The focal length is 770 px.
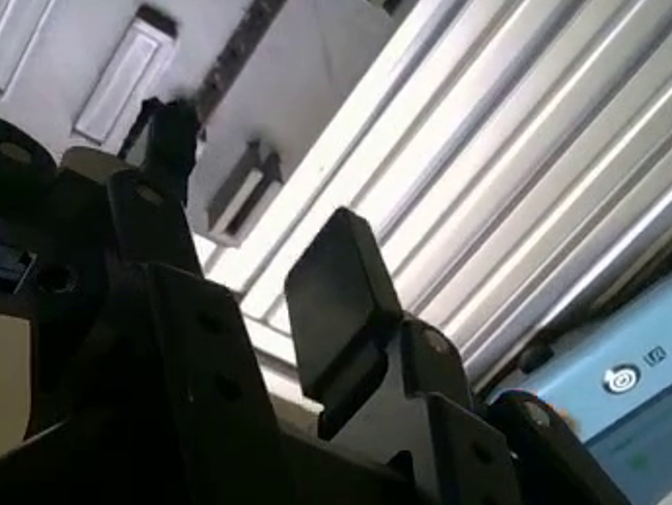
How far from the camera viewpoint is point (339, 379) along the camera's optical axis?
0.125 meters

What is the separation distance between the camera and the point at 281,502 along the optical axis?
0.232 ft

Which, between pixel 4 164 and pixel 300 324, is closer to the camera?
pixel 4 164

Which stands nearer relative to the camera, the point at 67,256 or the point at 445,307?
the point at 67,256

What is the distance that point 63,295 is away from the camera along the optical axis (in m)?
0.097

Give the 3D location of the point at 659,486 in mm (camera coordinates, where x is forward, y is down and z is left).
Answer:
(432, 122, -167)

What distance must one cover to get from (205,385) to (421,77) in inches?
10.31

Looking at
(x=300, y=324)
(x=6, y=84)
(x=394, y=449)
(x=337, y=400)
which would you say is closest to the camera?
(x=394, y=449)

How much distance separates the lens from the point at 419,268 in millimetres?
373

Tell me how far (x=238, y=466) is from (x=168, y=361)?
14 mm

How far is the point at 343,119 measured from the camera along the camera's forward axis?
0.325 m

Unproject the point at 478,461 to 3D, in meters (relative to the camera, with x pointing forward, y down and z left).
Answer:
(0.094, 0.024, -0.016)

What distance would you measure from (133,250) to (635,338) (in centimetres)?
31.4

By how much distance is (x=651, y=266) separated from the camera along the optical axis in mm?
392

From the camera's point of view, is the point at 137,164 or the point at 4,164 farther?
the point at 137,164

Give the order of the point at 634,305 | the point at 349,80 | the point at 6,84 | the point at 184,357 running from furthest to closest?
the point at 634,305
the point at 349,80
the point at 6,84
the point at 184,357

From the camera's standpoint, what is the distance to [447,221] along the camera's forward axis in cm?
36.1

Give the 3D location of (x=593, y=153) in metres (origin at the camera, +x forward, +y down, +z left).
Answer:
(0.354, -0.044, -0.111)

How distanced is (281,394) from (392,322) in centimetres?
28.8

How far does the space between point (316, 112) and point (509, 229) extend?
0.369ft

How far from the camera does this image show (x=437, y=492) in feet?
0.286

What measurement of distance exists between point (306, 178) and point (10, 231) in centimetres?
24.8

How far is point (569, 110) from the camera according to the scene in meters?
0.341
